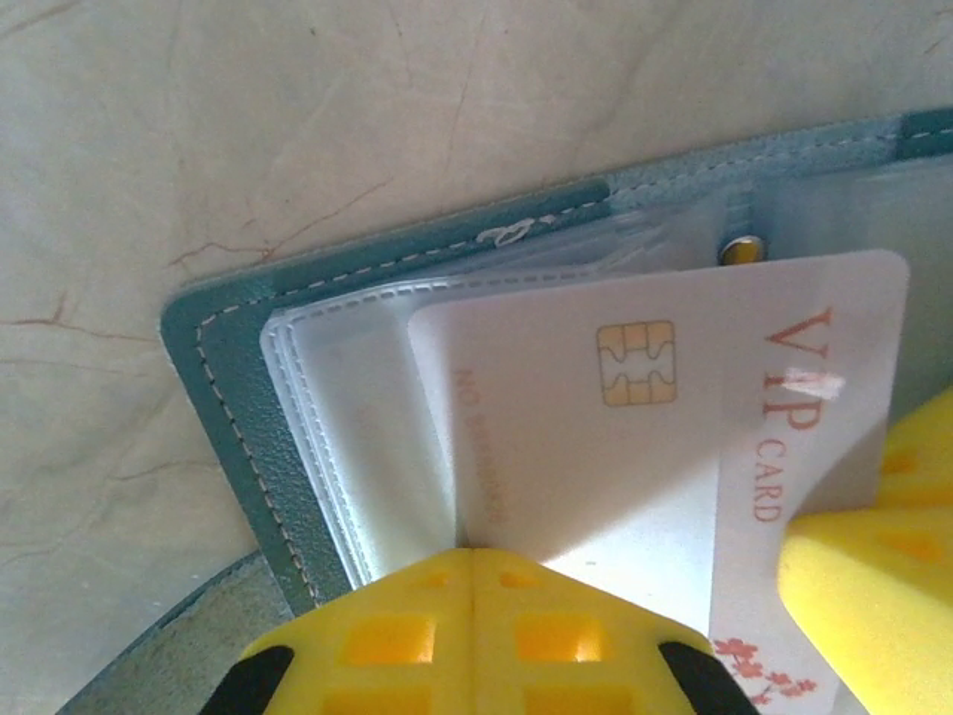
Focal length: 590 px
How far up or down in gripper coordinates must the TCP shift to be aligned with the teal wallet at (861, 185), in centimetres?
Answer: 5.8 centimetres up.
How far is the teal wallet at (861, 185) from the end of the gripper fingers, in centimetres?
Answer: 8.3 centimetres.
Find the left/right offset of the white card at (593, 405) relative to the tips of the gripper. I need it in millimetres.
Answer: 15 millimetres right.
